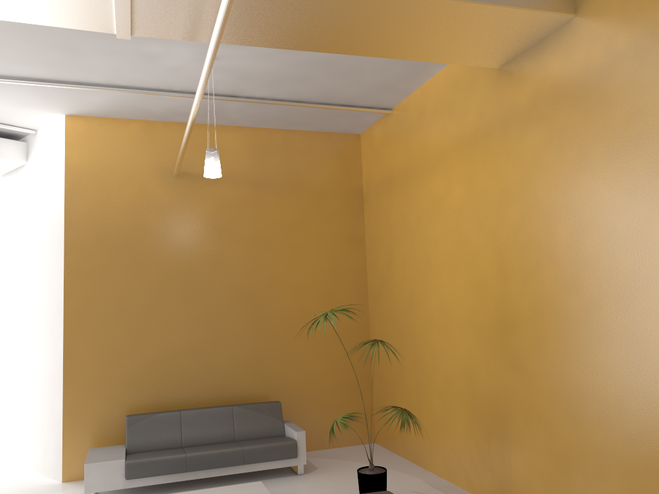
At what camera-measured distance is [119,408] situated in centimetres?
705

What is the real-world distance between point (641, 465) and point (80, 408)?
5986 millimetres

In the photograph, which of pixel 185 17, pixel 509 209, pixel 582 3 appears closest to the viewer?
pixel 185 17

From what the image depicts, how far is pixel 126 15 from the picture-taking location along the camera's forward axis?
3925 mm

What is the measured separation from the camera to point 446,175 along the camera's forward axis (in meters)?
6.22

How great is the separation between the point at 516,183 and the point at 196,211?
4283 millimetres

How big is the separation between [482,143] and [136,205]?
441cm

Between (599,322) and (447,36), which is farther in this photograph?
(447,36)

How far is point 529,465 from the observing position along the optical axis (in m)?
4.93

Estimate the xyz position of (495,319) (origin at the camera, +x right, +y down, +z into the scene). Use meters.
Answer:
(1.57, 0.68, 5.39)

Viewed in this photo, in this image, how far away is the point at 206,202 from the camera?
7.69 meters

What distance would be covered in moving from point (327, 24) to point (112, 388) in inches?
203

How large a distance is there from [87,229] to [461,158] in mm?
4626

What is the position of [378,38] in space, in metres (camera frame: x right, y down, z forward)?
(0.39, -1.67, 4.56)

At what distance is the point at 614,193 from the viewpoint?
406 centimetres

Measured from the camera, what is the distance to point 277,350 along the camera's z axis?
7.77 meters

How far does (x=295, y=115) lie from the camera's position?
300 inches

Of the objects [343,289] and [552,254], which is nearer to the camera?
[552,254]

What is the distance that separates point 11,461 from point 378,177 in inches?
250

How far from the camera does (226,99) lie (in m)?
6.80

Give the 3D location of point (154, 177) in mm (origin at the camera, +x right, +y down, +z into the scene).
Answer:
(-2298, -910, 7506)

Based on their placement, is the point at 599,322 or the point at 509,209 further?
the point at 509,209

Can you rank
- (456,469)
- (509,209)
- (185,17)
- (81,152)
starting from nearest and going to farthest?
(185,17)
(509,209)
(456,469)
(81,152)
